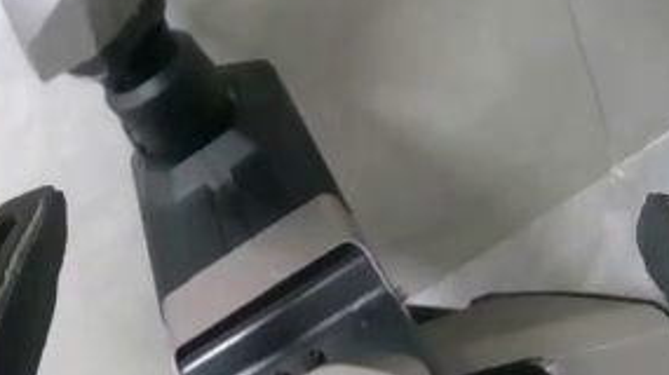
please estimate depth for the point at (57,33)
0.503m.
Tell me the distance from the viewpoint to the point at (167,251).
0.565m.
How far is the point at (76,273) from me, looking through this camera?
0.807m.
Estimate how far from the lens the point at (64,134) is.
0.710m.
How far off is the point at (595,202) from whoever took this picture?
0.991m.
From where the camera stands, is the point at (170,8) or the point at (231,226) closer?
The point at (231,226).
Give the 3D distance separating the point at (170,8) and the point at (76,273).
0.295m.
